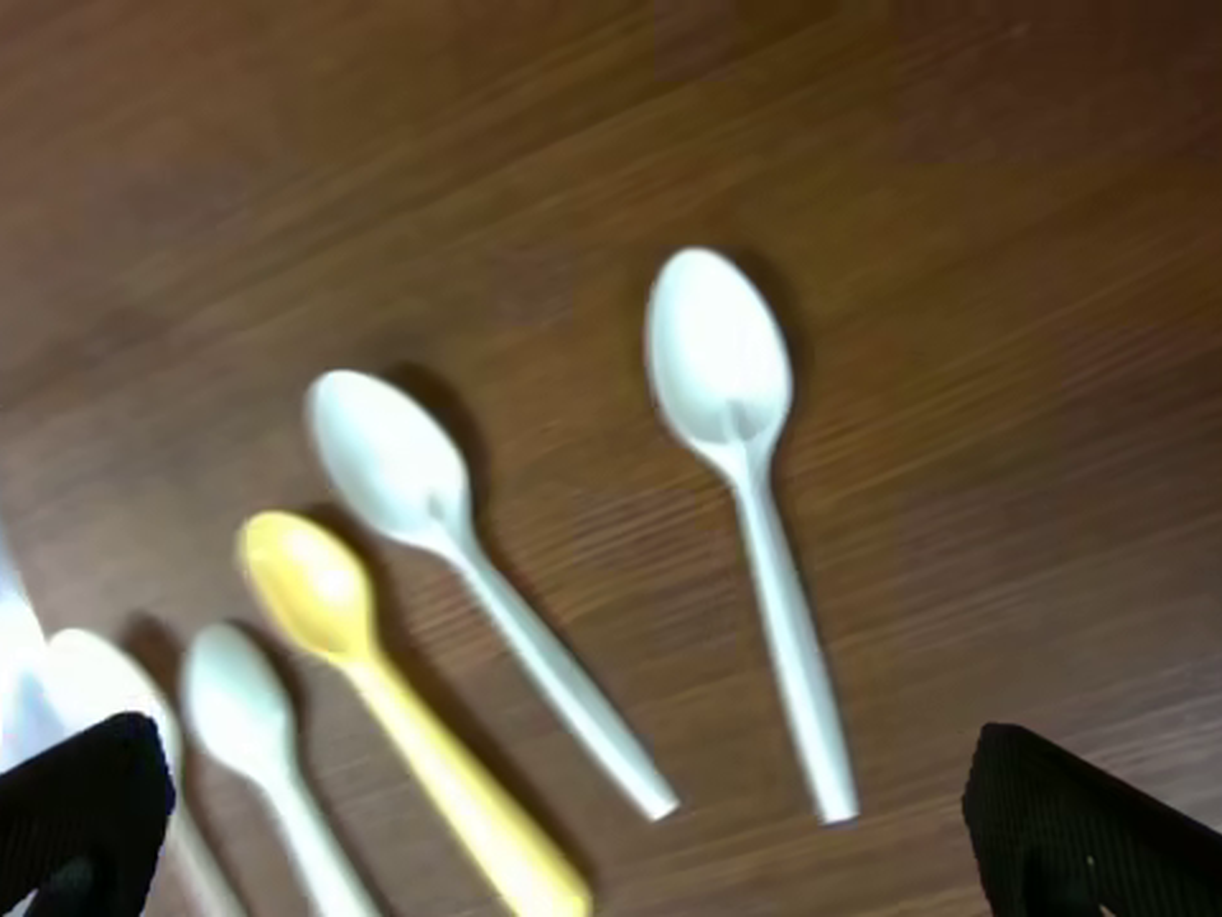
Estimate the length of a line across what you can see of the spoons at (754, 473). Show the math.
Real span ≈ 15.2 cm
Edges: (680, 251), (847, 751)
Apparent span = √((847 - 680)² + (751 - 251)²) = 527 px
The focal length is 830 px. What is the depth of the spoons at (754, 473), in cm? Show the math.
Depth = focal length · real span / apparent span = 830 · 15.2 / 527 = 23.9 cm
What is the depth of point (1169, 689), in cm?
22.1
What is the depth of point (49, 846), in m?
0.07
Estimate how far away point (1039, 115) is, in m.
0.23
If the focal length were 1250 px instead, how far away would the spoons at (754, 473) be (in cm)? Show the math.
Depth = focal length · real span / apparent span = 1250 · 15.2 / 527 = 36.1 cm
